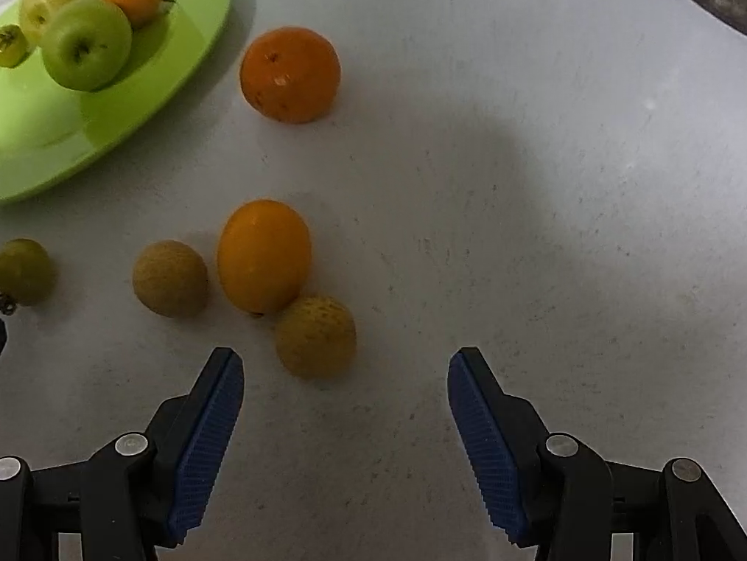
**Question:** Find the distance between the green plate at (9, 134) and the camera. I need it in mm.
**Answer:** Roughly 203mm.

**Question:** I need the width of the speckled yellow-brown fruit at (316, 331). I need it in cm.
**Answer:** 2.5cm or so.

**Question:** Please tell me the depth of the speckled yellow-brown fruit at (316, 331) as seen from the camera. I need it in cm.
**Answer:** 13.3cm from the camera.

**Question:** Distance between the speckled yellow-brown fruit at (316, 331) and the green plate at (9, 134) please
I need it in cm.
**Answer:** Looks like 21.4cm.

